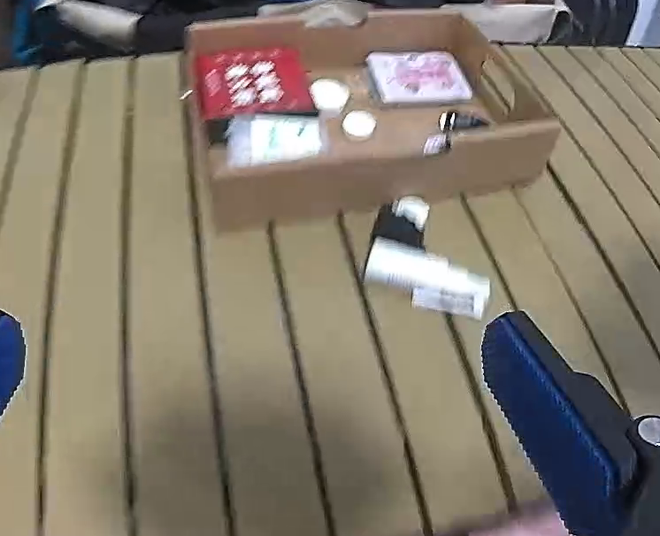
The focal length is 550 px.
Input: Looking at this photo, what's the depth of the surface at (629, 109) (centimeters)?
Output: 61.0 cm
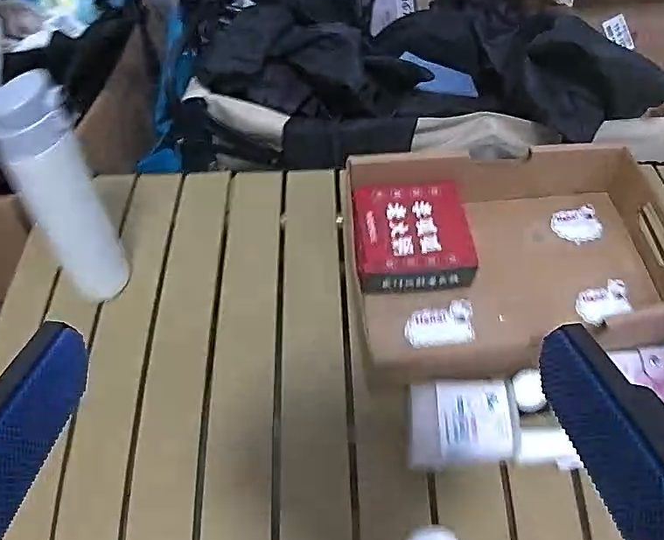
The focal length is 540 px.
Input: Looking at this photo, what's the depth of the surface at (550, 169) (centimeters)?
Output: 52.9 cm
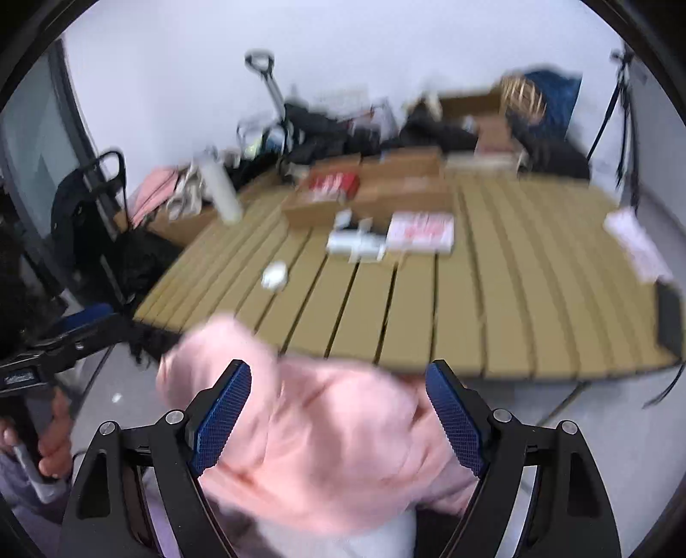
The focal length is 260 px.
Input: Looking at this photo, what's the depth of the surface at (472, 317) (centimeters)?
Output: 28.2 cm
